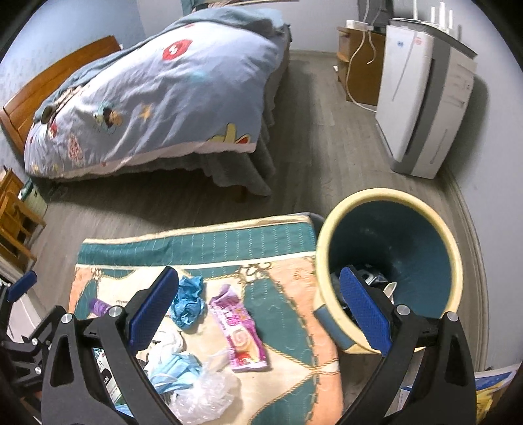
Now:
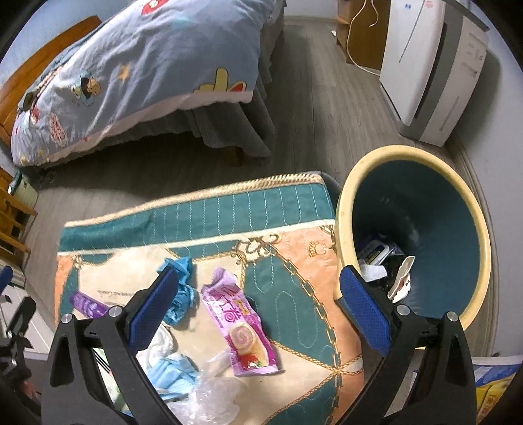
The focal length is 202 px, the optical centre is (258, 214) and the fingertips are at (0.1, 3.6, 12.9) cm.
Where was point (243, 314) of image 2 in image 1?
[242, 320]
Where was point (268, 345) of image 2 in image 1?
[260, 346]
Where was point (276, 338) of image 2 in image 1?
[267, 341]
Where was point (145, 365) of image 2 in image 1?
[157, 361]
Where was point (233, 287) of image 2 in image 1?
[235, 298]
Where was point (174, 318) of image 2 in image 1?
[186, 322]
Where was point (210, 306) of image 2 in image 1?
[216, 313]
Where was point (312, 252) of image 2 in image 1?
[297, 276]
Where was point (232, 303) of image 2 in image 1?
[234, 311]
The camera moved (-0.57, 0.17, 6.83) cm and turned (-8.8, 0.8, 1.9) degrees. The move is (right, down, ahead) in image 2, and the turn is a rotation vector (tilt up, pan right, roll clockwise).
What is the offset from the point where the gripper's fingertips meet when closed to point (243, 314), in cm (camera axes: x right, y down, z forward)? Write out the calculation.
In image 1: (242, 320)
Lens distortion: too large to triangulate
Depth by eye: about 17.1 cm
Right of the camera: about -1.4 cm
Down from the camera: about 9.4 cm
Offset = (right, down, depth) - fingertips = (-1.4, 9.4, 17.1) - (0.1, 3.6, 12.9) = (-1.5, 5.8, 4.2) cm
Between the fingers? no
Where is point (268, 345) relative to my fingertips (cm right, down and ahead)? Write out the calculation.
In image 1: (260, 346)
Lens distortion: too large to triangulate
Depth by eye: about 15.6 cm
Right of the camera: about 0.9 cm
Down from the camera: about 12.1 cm
Offset = (right, down, depth) - fingertips = (0.9, 12.1, 15.6) - (0.1, 3.6, 12.9) = (0.8, 8.5, 2.7) cm
Between the fingers? no
